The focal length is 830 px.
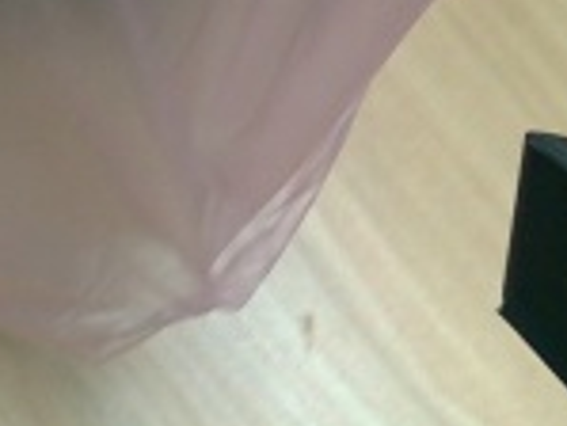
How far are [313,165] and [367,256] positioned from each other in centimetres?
3.0

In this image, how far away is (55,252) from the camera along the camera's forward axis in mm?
203

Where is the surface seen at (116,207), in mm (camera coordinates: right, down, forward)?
(-44, -1, 213)

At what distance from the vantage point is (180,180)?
21.8cm

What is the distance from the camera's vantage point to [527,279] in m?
0.10

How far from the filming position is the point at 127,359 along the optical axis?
20.4 cm

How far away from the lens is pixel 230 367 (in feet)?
0.70

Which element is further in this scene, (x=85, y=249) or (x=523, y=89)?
(x=523, y=89)

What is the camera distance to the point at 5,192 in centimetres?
20.2

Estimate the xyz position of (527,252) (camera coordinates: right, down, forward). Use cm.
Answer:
(2.6, 0.4, 9.8)

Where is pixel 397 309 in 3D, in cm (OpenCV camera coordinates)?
(3.0, 2.6, 24.1)

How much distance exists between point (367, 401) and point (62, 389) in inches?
3.19

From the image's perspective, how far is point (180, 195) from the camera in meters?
0.22

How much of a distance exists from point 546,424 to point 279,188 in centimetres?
10.0

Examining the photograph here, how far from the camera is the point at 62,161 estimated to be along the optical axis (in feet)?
0.69

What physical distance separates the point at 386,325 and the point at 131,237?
0.07 m

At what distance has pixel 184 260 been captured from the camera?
0.709ft
